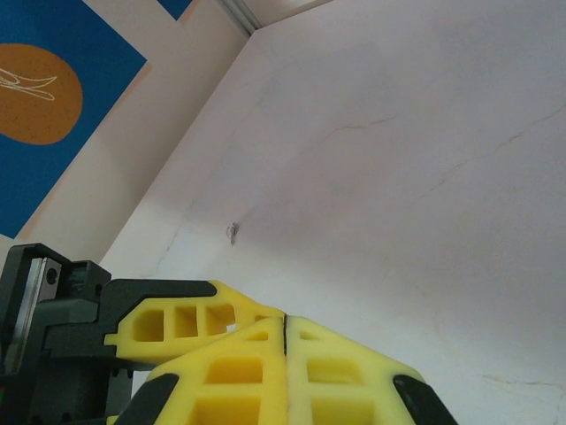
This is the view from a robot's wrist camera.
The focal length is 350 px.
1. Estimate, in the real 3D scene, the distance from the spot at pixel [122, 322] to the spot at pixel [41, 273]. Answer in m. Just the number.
0.039
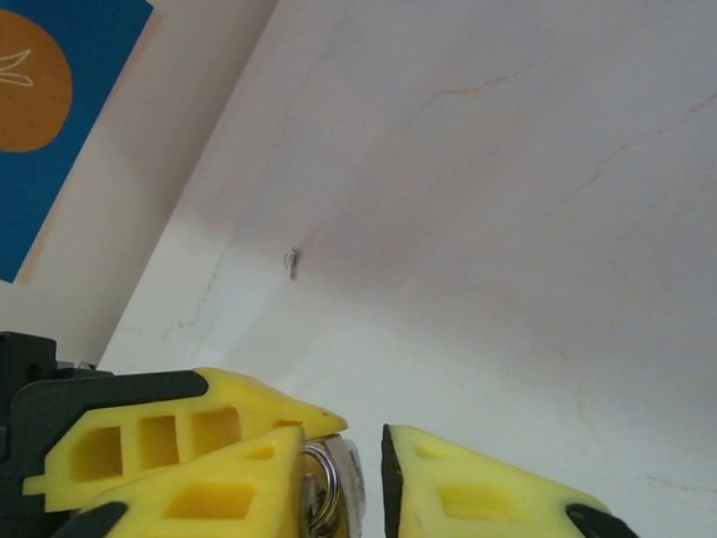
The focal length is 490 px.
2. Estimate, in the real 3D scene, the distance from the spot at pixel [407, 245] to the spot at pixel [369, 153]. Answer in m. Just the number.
0.110
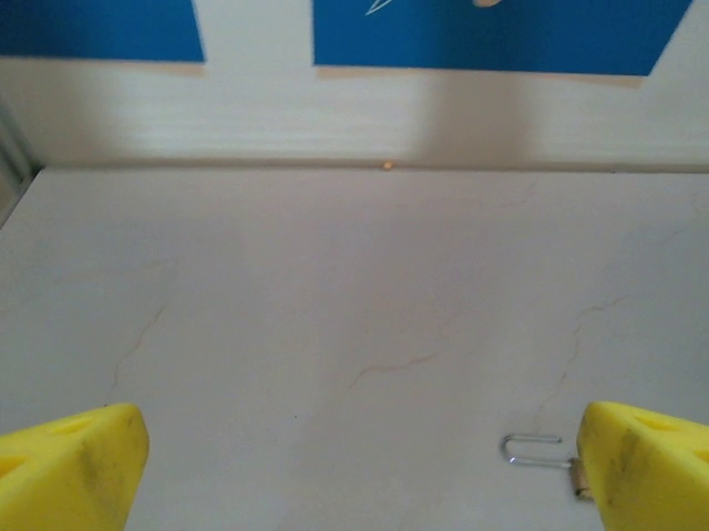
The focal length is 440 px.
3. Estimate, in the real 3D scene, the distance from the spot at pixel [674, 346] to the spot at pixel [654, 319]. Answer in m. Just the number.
0.033
